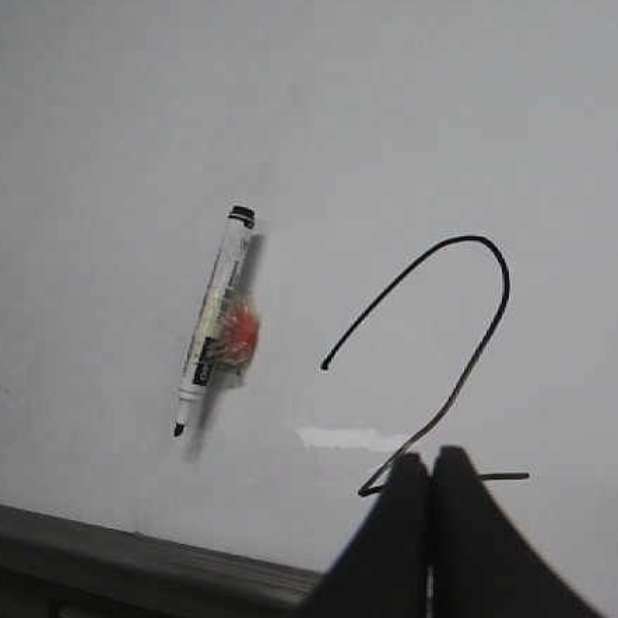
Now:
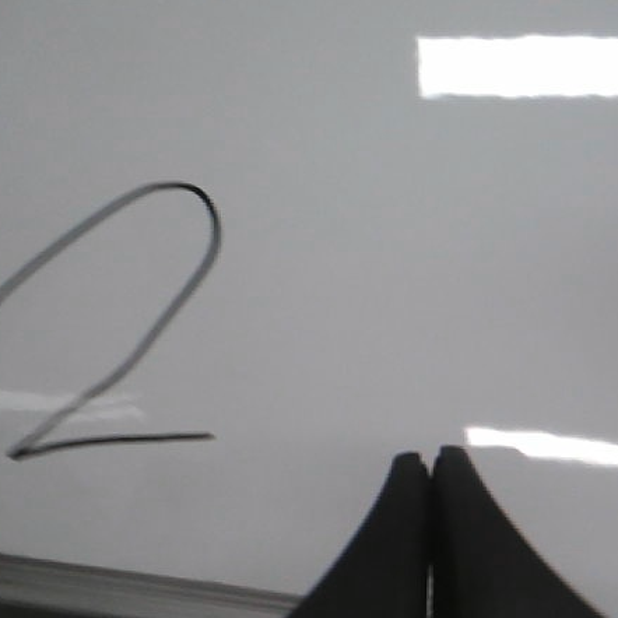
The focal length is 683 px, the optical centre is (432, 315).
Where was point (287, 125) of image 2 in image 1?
[563, 165]
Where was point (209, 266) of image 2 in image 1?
[503, 310]
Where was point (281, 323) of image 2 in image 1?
[579, 359]
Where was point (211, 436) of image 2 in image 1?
[527, 475]
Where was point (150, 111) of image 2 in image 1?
[437, 175]
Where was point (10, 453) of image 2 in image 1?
[361, 491]
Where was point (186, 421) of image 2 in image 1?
[499, 458]
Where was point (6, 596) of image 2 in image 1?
out of view
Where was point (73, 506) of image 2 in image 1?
hidden
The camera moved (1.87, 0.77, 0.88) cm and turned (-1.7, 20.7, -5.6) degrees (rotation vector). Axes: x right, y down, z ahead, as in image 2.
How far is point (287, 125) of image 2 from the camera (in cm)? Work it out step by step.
Match in image 1: (563, 165)
Lens distortion: small
Without the rotation = (563, 165) rotated by (1.7, -20.7, 5.6) degrees = (329, 146)
Shift in x = 329 - 287 = 42 px
Pixels from centre = 329 - 432 = -103 px
Depth = (focal length · move right - pixels from centre · move ahead) / shift = (683 · 1.87 - (-103) · 0.88) / 42 = (1277.21 - (-90.64)) / 42 = 1367.85 / 42 = 32.6 cm
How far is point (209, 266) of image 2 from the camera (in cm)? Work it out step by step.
Match in image 1: (503, 310)
Lens distortion: small
Without the rotation = (503, 310) rotated by (1.7, -20.7, 5.6) degrees = (254, 284)
Shift in x = 254 - 209 = 45 px
Pixels from centre = 254 - 432 = -178 px
Depth = (focal length · move right - pixels from centre · move ahead) / shift = (683 · 1.87 - (-178) · 0.88) / 45 = (1277.21 - (-156.64)) / 45 = 1433.85 / 45 = 31.9 cm
